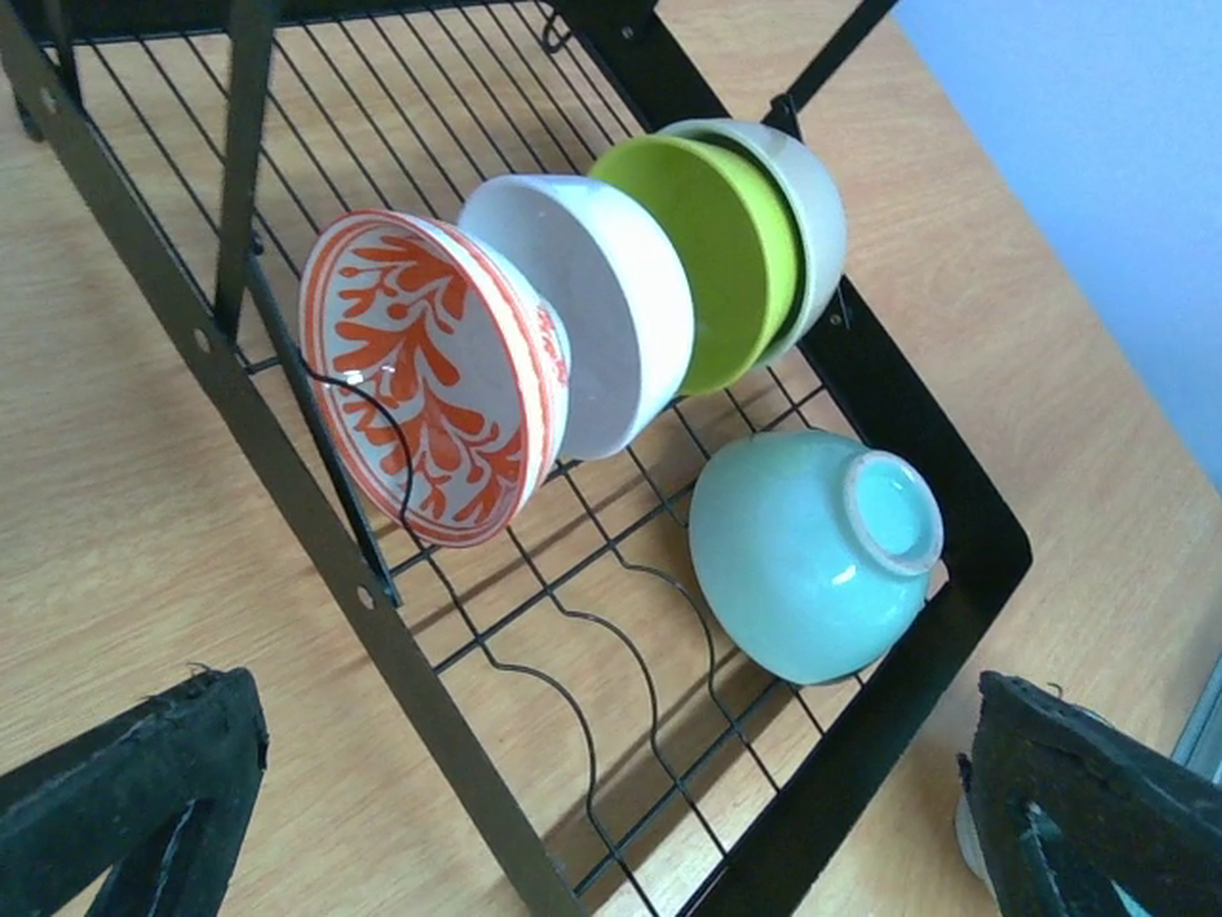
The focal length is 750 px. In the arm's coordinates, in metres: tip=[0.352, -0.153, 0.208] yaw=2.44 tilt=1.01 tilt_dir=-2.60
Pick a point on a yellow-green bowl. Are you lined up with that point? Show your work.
Yellow-green bowl: at (728, 220)
Spot straight below the gripper: (345, 786)
Offset right in the picture ≈ 0.094 m
Offset up in the picture ≈ 0.201 m
Picture right, in the arm's axes = (cos(yaw), sin(yaw)) = (cos(2.44), sin(2.44)) = (-0.764, 0.645)
Picture up, in the arm's axes = (-sin(yaw), cos(yaw)) = (-0.645, -0.764)
Move = offset right × picture right + offset up × picture up = 0.094 × (-0.764, 0.645) + 0.201 × (-0.645, -0.764) = (-0.201, -0.093) m
Goal = tip + move = (0.352, -0.153) + (-0.201, -0.093) = (0.151, -0.246) m
Length of the move = √((-0.201)² + (-0.093)²) = 0.221 m
Lined up (within 0.02 m)? 0.221 ≥ 0.02, so no
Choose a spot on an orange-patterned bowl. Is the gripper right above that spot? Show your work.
Orange-patterned bowl: at (417, 316)
Spot straight below the gripper: (345, 786)
Offset right in the picture ≈ -0.008 m (as if seen from straight overhead; perspective puts the point's pixel right of the landing spot)
Offset up in the picture ≈ 0.164 m
Picture right, in the arm's axes = (cos(yaw), sin(yaw)) = (cos(2.44), sin(2.44)) = (-0.764, 0.645)
Picture up, in the arm's axes = (-sin(yaw), cos(yaw)) = (-0.645, -0.764)
Move = offset right × picture right + offset up × picture up = -0.008 × (-0.764, 0.645) + 0.164 × (-0.645, -0.764) = (-0.100, -0.130) m
Goal = tip + move = (0.352, -0.153) + (-0.100, -0.130) = (0.252, -0.283) m
Length of the move = √((-0.100)² + (-0.130)²) = 0.164 m
Lined up (within 0.02 m)? 0.164 ≥ 0.02, so no
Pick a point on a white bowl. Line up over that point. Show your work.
White bowl: at (587, 247)
Spot straight below the gripper: (345, 786)
Offset right in the picture ≈ 0.033 m
Offset up in the picture ≈ 0.160 m
Picture right, in the arm's axes = (cos(yaw), sin(yaw)) = (cos(2.44), sin(2.44)) = (-0.764, 0.645)
Picture up, in the arm's axes = (-sin(yaw), cos(yaw)) = (-0.645, -0.764)
Move = offset right × picture right + offset up × picture up = 0.033 × (-0.764, 0.645) + 0.160 × (-0.645, -0.764) = (-0.128, -0.101) m
Goal = tip + move = (0.352, -0.153) + (-0.128, -0.101) = (0.224, -0.254) m
Length of the move = √((-0.128)² + (-0.101)²) = 0.163 m
Lined up to begin with (within 0.02 m)? 0.163 ≥ 0.02, so no
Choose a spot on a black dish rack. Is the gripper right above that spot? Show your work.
Black dish rack: at (333, 115)
Spot straight below the gripper: (345, 786)
Offset right in the picture ≈ -0.056 m
Offset up in the picture ≈ 0.291 m
Picture right, in the arm's axes = (cos(yaw), sin(yaw)) = (cos(2.44), sin(2.44)) = (-0.764, 0.645)
Picture up, in the arm's axes = (-sin(yaw), cos(yaw)) = (-0.645, -0.764)
Move = offset right × picture right + offset up × picture up = -0.056 × (-0.764, 0.645) + 0.291 × (-0.645, -0.764) = (-0.145, -0.258) m
Goal = tip + move = (0.352, -0.153) + (-0.145, -0.258) = (0.207, -0.411) m
Length of the move = √((-0.145)² + (-0.258)²) = 0.296 m
Lined up (within 0.02 m)? 0.296 ≥ 0.02, so no
